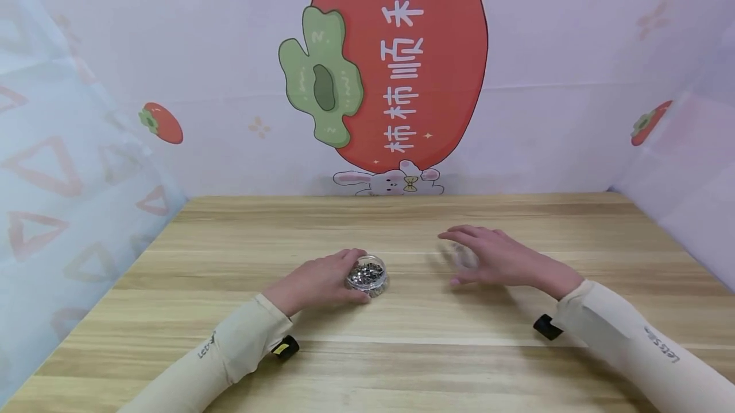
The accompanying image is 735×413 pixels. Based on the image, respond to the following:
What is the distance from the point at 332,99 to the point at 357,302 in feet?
1.24

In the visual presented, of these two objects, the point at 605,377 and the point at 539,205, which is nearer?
the point at 605,377

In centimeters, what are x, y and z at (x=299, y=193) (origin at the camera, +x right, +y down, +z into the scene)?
(-17.3, -3.2, 62.7)

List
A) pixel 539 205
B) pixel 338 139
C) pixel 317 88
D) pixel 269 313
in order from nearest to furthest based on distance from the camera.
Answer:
pixel 269 313
pixel 317 88
pixel 338 139
pixel 539 205

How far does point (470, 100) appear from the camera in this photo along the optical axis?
0.47 meters

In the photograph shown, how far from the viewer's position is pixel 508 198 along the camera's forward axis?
0.60 m

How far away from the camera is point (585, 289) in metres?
0.30

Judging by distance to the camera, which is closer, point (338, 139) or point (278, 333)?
point (278, 333)

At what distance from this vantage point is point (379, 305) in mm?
424

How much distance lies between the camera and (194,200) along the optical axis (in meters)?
0.62

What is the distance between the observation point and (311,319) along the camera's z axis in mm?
407

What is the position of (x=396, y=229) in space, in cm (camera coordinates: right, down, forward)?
(4.5, 5.3, 55.3)

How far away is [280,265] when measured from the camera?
483 mm

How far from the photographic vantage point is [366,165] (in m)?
0.56

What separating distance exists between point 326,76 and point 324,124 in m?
0.09

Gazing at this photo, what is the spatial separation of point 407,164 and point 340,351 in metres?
0.39

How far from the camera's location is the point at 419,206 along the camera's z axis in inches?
23.76

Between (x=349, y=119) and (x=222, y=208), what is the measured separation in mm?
375

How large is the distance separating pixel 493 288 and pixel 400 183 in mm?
294

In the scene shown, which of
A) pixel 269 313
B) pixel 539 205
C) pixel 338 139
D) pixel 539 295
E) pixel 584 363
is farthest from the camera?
pixel 539 205

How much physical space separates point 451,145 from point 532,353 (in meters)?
0.39

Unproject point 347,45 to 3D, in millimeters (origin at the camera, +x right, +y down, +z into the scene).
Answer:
(-41, -271, 410)
